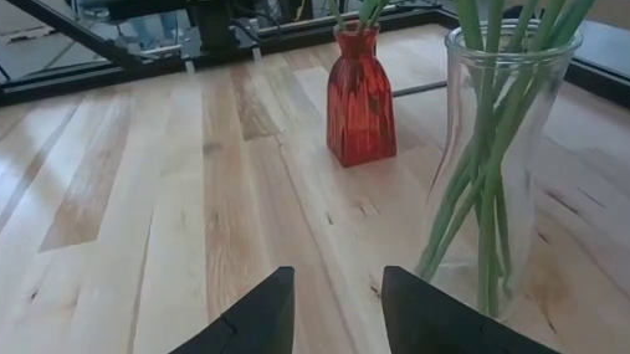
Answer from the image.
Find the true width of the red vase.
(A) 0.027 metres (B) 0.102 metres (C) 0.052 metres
C
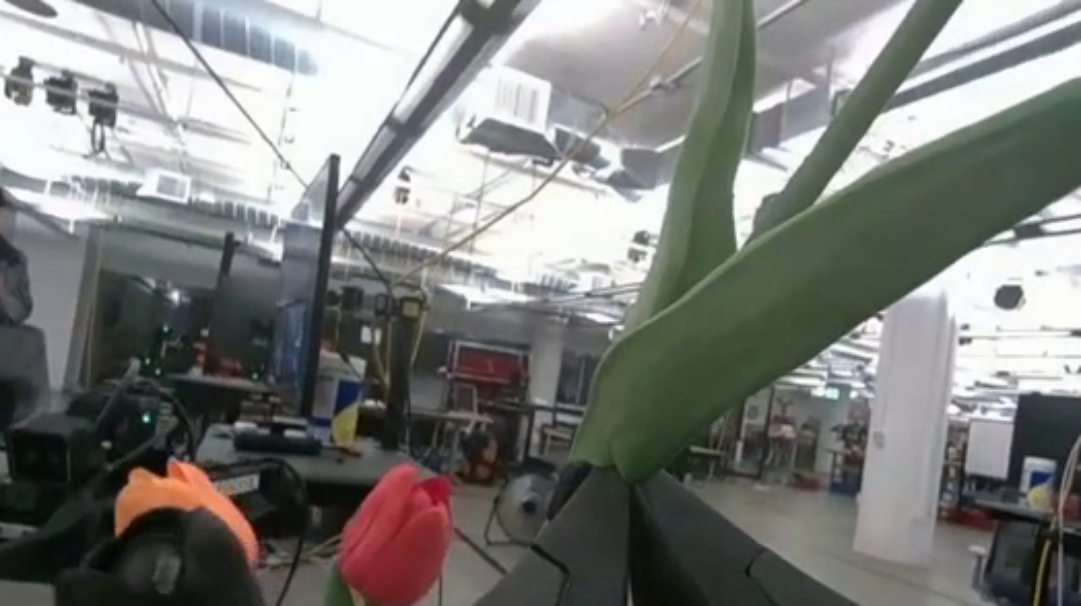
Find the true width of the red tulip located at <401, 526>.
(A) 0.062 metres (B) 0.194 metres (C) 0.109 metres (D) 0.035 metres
D
